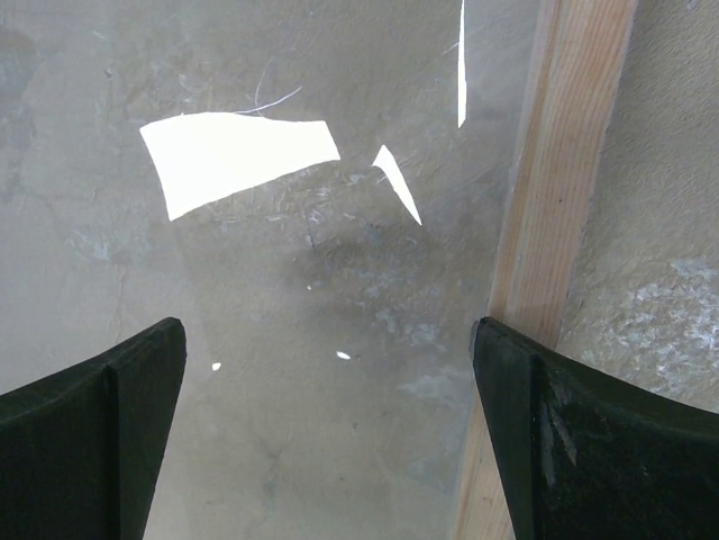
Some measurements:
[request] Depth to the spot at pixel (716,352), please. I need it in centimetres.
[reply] Roughly 14.8 centimetres
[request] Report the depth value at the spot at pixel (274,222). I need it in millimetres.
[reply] Roughly 175 millimetres
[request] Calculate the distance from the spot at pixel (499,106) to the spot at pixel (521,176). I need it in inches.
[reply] Roughly 0.8 inches
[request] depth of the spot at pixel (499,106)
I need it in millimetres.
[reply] Roughly 145 millimetres
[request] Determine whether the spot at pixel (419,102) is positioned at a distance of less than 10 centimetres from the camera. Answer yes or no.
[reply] No
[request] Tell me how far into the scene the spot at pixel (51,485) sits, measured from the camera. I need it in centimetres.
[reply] Roughly 7.5 centimetres
